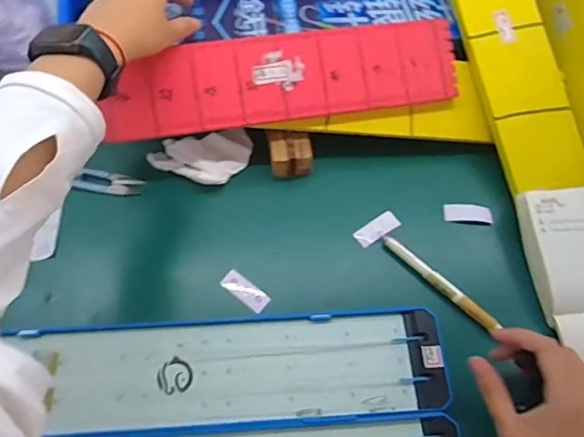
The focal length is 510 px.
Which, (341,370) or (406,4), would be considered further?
(406,4)

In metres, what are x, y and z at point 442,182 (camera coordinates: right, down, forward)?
(0.157, -0.038, 0.534)

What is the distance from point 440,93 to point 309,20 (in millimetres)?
157

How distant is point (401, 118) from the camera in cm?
52.6

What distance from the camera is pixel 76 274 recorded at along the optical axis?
0.48 meters

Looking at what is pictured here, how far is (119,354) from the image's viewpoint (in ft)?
1.44

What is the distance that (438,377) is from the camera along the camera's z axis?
0.43m

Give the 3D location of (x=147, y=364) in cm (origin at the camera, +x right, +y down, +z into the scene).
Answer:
(-12.2, 12.4, 43.5)

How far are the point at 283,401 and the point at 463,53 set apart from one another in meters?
0.39

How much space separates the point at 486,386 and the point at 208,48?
0.38m

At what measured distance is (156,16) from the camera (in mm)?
429

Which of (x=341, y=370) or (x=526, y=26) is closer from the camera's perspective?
(x=341, y=370)

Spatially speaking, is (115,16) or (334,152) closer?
(115,16)

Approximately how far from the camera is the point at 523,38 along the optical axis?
0.53 meters

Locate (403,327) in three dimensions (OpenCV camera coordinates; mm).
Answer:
(98, 96, 454)

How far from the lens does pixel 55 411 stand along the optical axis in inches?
16.09

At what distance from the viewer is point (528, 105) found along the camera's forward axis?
20.70 inches

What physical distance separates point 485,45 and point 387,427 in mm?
383

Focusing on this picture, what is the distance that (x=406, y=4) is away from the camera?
0.56 m

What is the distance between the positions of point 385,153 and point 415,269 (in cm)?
13.5

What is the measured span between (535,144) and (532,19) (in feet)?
0.43

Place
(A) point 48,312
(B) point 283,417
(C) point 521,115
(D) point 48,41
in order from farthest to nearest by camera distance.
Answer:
(C) point 521,115 > (A) point 48,312 > (B) point 283,417 > (D) point 48,41

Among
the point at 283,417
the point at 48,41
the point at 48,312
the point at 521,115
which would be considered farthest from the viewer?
the point at 521,115
